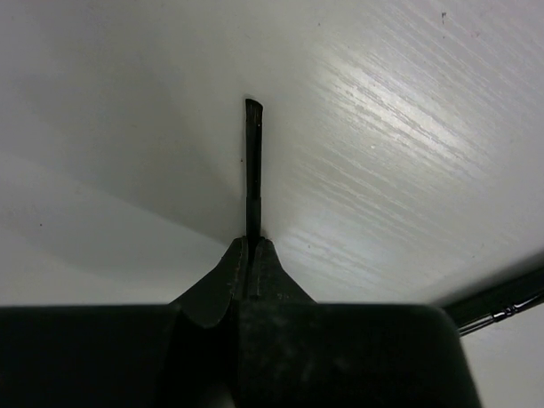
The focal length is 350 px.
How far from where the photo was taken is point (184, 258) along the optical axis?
0.499 feet

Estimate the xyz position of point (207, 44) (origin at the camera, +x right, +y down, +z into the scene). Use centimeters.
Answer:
(-2.1, -5.2, 11.2)

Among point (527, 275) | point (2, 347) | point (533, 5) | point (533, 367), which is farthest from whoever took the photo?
point (533, 367)

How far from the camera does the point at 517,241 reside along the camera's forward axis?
15.3cm

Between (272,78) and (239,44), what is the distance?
1.5cm

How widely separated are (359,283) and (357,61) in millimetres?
97

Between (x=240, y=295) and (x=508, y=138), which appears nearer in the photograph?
(x=240, y=295)

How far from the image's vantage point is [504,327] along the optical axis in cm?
17.9

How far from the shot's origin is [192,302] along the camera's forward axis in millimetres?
79

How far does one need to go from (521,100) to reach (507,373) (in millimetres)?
158

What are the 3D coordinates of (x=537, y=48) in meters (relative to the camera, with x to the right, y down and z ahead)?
(0.089, -0.052, 0.116)

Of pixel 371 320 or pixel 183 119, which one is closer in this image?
pixel 371 320

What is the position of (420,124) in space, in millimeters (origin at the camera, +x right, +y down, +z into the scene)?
(54, -29, 127)

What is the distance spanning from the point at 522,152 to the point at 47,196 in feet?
0.611

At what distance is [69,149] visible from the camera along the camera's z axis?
0.418 feet

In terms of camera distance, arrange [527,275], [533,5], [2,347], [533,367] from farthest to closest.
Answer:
[533,367], [527,275], [533,5], [2,347]

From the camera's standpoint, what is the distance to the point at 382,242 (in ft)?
0.496

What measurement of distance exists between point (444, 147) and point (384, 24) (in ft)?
0.167

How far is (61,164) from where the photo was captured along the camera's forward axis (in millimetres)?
130

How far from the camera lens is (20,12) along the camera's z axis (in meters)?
0.106

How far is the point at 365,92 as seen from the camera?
0.396ft

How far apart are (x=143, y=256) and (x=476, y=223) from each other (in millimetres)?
144
